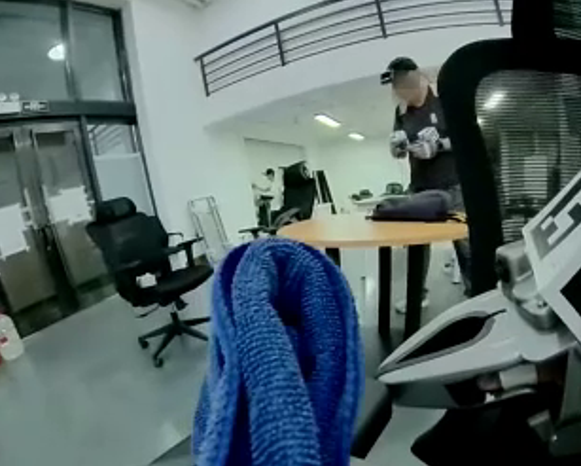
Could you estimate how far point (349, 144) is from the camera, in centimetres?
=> 647.0 centimetres
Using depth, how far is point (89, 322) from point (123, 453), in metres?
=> 2.104 metres
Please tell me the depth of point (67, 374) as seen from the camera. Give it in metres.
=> 1.510 metres
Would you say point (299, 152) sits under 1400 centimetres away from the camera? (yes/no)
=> Yes
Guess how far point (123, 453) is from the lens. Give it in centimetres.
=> 84.8 centimetres
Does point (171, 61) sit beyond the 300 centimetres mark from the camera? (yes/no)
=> Yes
